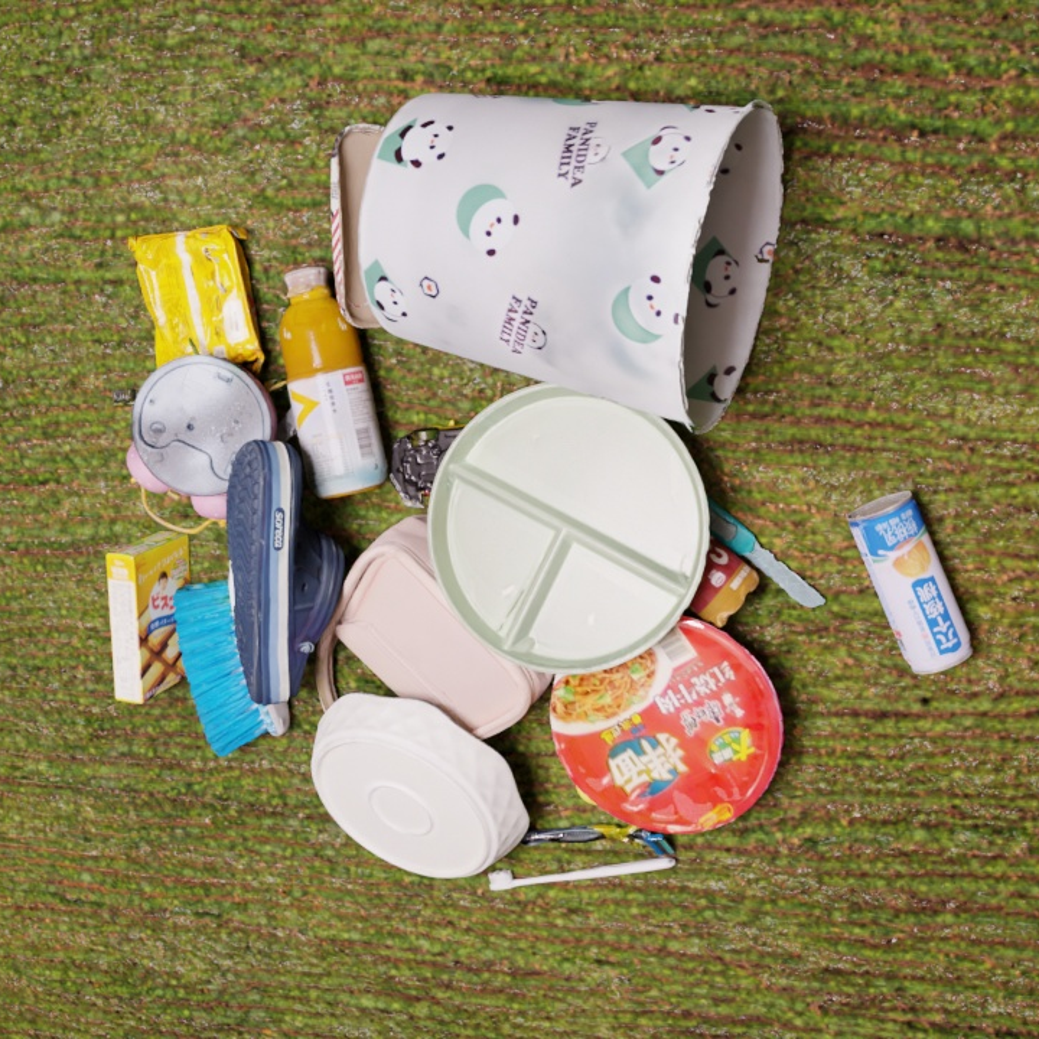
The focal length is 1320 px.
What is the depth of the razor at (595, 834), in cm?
117.3
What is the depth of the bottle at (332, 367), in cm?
110.5
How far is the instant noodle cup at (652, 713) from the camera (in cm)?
109.9
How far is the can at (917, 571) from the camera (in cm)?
102.2
